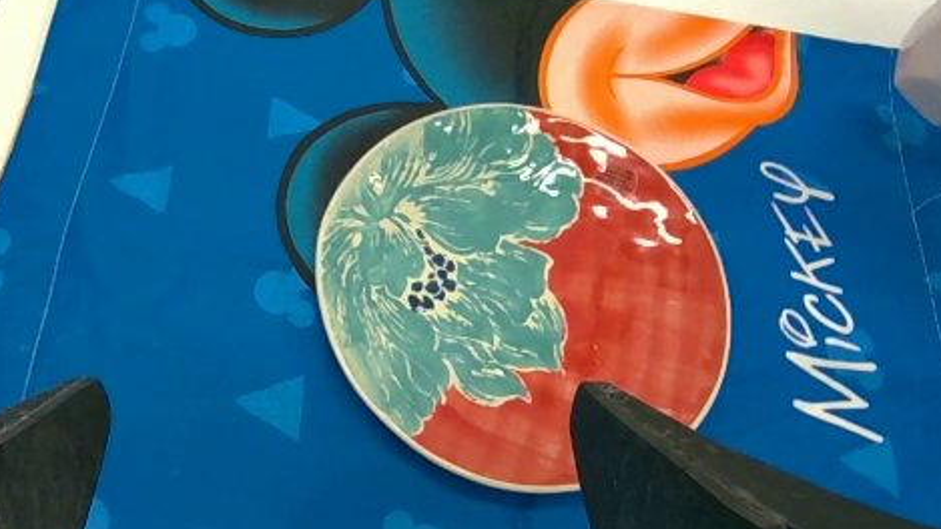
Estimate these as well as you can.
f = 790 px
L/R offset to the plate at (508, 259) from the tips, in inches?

Right 3.1 inches

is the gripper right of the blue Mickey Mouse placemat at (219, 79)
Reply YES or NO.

YES

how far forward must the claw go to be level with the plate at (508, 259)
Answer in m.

0.206 meters

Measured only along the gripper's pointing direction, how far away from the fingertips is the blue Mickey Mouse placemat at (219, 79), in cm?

31.3 centimeters

